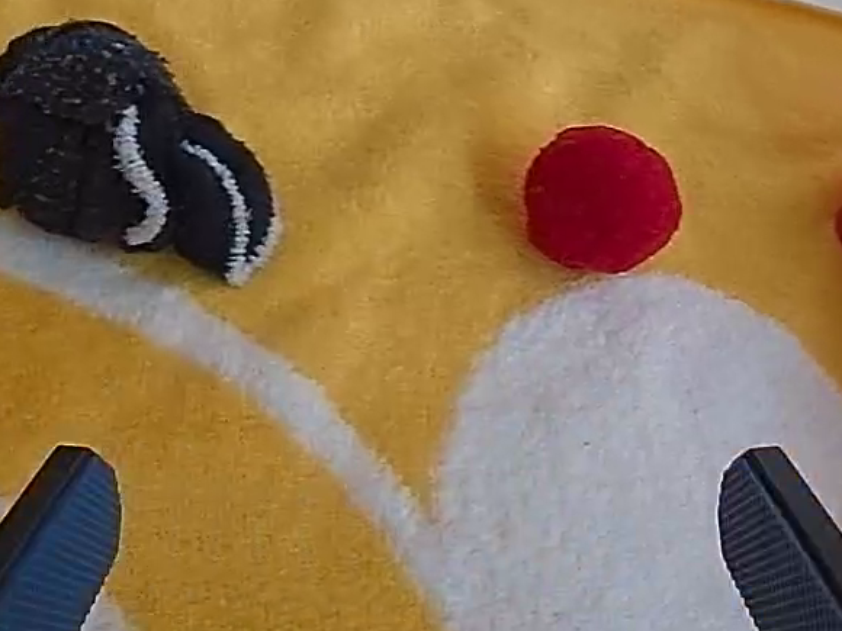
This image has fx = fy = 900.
> Give me the width of the red pompom at 604,196, please.
4.3 centimeters
